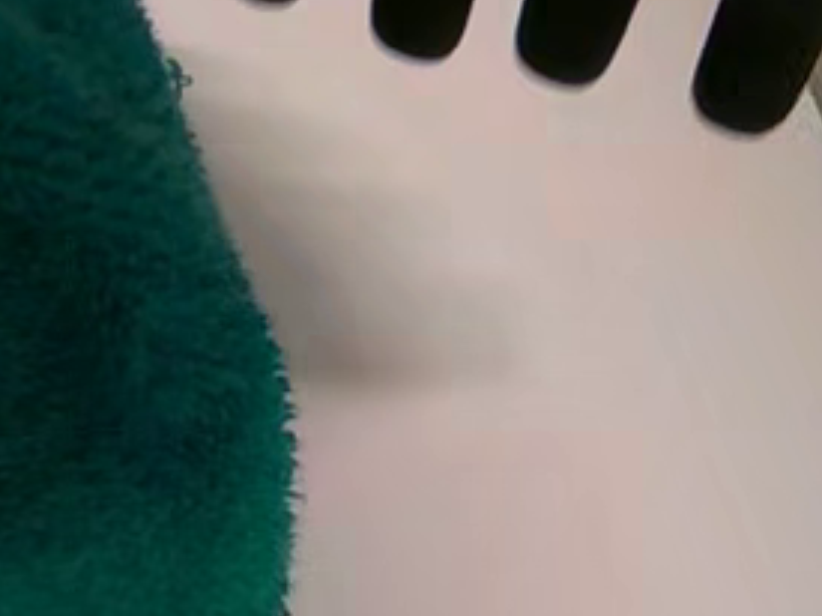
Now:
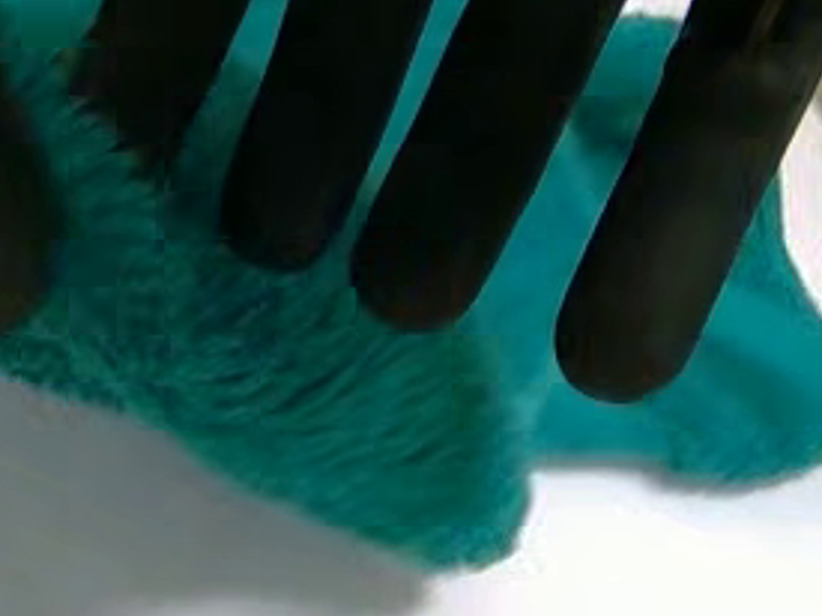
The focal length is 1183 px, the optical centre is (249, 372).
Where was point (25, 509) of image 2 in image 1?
out of view
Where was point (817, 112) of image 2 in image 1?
out of view
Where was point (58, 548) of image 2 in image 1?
out of view
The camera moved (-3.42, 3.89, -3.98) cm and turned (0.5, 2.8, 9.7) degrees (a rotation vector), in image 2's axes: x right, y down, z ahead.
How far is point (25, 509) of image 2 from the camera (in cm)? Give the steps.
Same point in image 1: out of view, so can't triangulate
Depth ≈ 15.9 cm
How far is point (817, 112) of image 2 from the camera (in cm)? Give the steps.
Same point in image 1: out of view, so can't triangulate
Depth ≈ 58.0 cm
